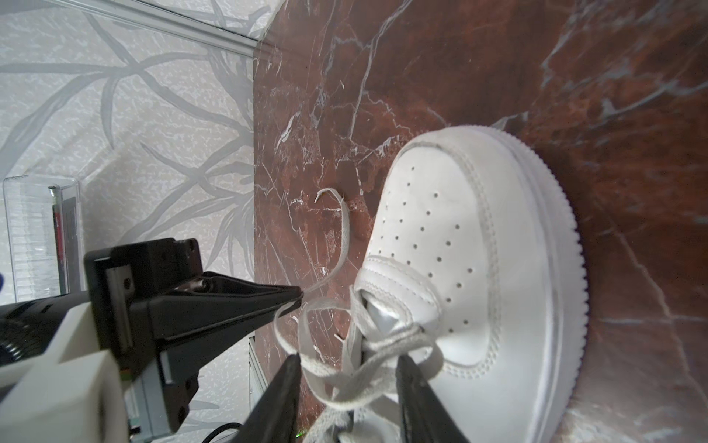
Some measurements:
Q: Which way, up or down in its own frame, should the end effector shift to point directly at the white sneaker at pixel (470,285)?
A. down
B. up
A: B. up
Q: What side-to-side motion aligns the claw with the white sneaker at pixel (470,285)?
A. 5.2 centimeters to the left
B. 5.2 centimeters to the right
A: B. 5.2 centimeters to the right
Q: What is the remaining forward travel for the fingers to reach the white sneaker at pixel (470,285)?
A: 1.7 centimeters
